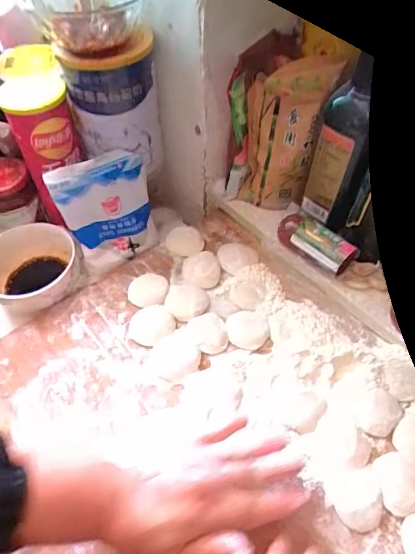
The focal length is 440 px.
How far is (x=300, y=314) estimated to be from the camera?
48.2cm

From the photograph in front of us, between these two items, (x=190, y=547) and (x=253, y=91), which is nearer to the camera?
(x=190, y=547)

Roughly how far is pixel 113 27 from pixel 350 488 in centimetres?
45.2

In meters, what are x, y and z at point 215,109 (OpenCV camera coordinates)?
(0.009, -0.191, 0.499)

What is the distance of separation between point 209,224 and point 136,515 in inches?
14.16

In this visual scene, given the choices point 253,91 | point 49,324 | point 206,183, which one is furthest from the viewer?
point 206,183

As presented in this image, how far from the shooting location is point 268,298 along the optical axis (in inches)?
19.74

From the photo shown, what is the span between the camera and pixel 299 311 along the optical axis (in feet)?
1.60

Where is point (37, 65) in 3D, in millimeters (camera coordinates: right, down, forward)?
(-194, -242, 499)

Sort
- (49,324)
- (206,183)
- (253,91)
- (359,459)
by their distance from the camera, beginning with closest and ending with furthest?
(359,459), (253,91), (49,324), (206,183)

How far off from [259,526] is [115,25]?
0.43 meters

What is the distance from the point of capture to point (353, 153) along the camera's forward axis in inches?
17.66

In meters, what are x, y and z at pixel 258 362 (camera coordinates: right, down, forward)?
(0.054, 0.090, 0.464)

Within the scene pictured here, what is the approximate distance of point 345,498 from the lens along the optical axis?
0.39 m

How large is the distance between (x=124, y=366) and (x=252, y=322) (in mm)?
146

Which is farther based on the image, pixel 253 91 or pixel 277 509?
pixel 253 91

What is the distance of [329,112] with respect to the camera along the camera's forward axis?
439 millimetres

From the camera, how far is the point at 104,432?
16.70 inches

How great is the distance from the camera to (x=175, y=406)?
0.44m

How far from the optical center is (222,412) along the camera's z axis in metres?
0.42

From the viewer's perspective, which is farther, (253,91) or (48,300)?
(48,300)

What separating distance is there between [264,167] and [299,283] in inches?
5.70
